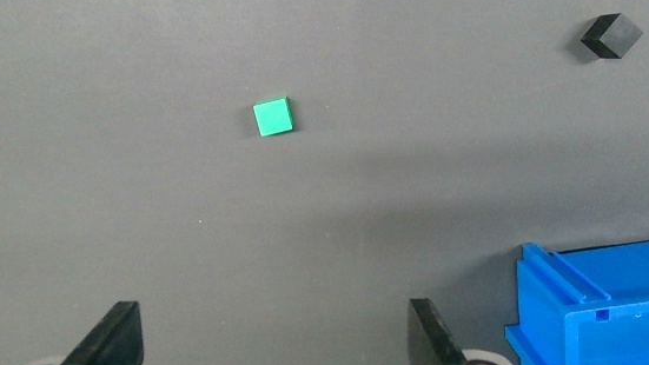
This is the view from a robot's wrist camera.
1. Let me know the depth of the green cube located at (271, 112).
Maybe 0.513m.
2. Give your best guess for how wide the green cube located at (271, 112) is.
Best guess: 0.039m.
